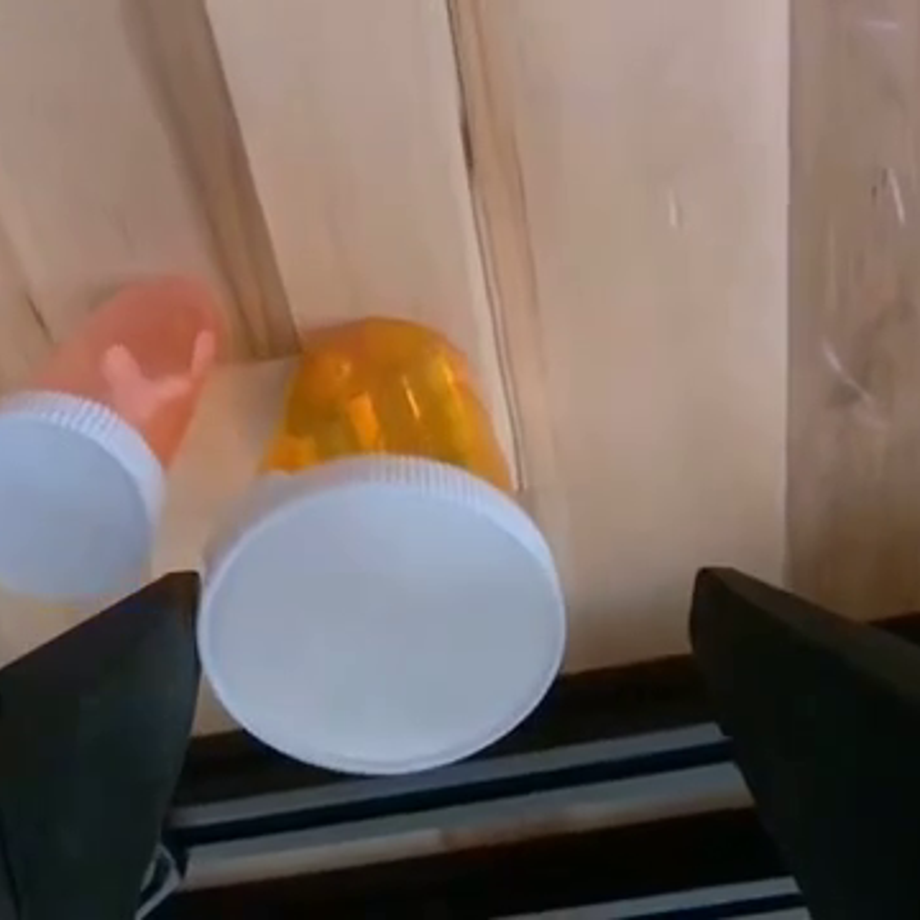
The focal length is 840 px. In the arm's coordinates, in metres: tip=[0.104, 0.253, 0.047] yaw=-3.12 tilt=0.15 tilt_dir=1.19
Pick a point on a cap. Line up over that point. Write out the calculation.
Cap: at (379, 627)
Spot straight below the gripper: (462, 602)
Gap right in the picture: about -0.010 m
Gap up in the picture: about 0.006 m (measured in the arm's xy plane; from this camera angle, the point appears below the landing spot)
Picture right, in the arm's axes = (cos(yaw), sin(yaw)) = (cos(-3.12), sin(-3.12)) = (-1.000, -0.022)
Picture up, in the arm's axes = (-sin(yaw), cos(yaw)) = (0.022, -1.000)
Move = gap right * picture right + gap up * picture up = -0.010 * (-1.000, -0.022) + 0.006 * (0.022, -1.000) = (0.010, -0.006) m
New position = tip + move = (0.104, 0.253) + (0.010, -0.006) = (0.114, 0.247) m
Length of the move = sqrt(0.010^2 + (-0.006)^2) = 0.012 m
Already lined up (within 0.02 m)? 0.012 < 0.02, so yes
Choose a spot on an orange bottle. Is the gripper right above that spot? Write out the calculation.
Orange bottle: at (49, 489)
Spot straight below the gripper: (462, 602)
Gap right in the picture: about -0.049 m
Gap up in the picture: about 0.019 m
Picture right, in the arm's axes = (cos(yaw), sin(yaw)) = (cos(-3.12), sin(-3.12)) = (-1.000, -0.022)
Picture up, in the arm's axes = (-sin(yaw), cos(yaw)) = (0.022, -1.000)
Move = gap right * picture right + gap up * picture up = -0.049 * (-1.000, -0.022) + 0.019 * (0.022, -1.000) = (0.049, -0.018) m
New position = tip + move = (0.104, 0.253) + (0.049, -0.018) = (0.153, 0.235) m
Length of the move = sqrt(0.049^2 + (-0.018)^2) = 0.052 m
Lined up (within 0.02 m)? 0.052 >= 0.02, so no
